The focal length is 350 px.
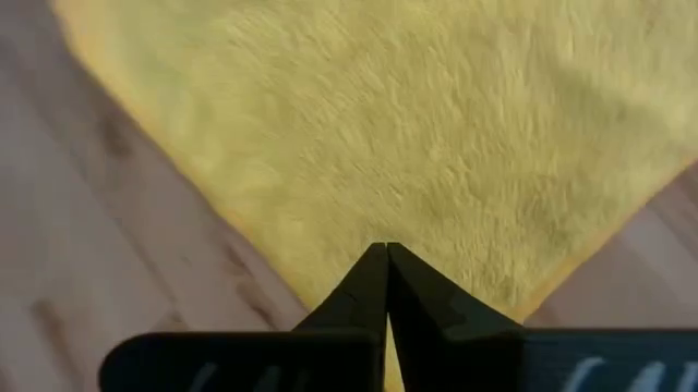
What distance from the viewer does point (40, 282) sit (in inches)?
8.19

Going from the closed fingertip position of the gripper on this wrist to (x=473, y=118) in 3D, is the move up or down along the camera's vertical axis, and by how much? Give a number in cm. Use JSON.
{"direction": "up", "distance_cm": 5.2}

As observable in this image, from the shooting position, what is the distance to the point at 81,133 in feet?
0.672

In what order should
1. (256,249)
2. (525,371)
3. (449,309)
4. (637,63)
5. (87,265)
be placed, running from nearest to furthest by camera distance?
(525,371) → (449,309) → (637,63) → (256,249) → (87,265)

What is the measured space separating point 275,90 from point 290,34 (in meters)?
0.029

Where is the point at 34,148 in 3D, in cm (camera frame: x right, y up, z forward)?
(-19.6, 3.0, 21.4)

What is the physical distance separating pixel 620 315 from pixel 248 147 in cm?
17.4

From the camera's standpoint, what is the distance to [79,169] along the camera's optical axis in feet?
0.670

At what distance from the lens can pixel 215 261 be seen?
178 millimetres

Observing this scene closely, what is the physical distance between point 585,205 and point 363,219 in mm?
89

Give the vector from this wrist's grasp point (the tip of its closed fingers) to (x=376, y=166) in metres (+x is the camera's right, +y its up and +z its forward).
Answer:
(0.000, 0.032, 0.050)

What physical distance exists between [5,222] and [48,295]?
5.7 cm

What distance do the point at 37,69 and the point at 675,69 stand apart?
328mm

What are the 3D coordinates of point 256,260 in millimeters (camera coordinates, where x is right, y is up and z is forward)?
(-47, -31, 172)

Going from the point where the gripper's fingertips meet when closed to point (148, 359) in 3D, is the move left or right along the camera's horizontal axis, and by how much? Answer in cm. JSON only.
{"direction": "left", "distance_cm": 3.1}

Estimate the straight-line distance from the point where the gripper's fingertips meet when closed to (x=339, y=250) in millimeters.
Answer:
56

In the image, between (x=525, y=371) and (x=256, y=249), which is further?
(x=256, y=249)

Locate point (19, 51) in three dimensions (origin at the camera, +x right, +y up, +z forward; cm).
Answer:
(-21.1, 9.2, 22.1)

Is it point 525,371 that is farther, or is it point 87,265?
point 87,265

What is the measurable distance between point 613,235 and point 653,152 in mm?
34

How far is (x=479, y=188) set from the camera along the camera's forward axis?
0.483 ft

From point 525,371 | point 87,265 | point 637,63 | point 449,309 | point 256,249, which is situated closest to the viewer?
point 525,371

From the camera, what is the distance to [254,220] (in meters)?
0.173

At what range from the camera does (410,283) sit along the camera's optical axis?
77 mm

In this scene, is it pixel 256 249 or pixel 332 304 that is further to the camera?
pixel 256 249

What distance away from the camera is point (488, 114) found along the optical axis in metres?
0.147

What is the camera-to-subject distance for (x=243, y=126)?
0.177m
